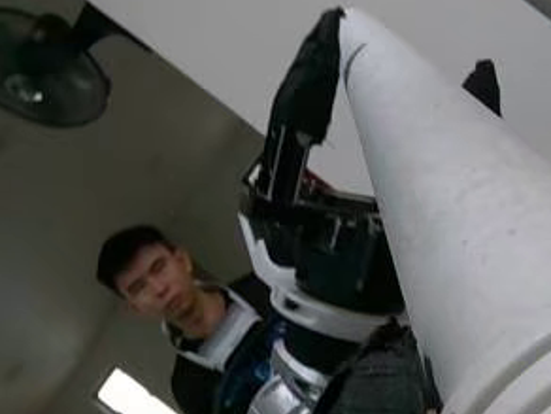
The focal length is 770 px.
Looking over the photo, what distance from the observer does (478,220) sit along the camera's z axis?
108 millimetres

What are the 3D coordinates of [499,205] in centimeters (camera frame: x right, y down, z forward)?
(3.3, 0.0, 10.9)

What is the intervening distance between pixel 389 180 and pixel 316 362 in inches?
6.13

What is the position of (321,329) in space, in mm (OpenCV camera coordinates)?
(18, 47, 289)

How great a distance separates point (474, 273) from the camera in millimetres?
96

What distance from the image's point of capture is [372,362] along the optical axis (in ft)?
0.306

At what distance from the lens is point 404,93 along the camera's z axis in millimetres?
202

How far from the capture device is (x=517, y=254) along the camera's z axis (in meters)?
0.093

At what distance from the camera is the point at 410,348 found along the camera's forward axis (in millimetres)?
97

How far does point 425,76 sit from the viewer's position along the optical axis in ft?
0.716

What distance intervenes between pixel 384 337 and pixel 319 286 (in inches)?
7.15

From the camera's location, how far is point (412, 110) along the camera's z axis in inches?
7.25

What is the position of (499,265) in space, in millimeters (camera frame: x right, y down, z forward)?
(29, 7, 93)

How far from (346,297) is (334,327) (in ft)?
0.044

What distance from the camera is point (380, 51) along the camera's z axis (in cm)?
25.7

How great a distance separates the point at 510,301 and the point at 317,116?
0.747 feet
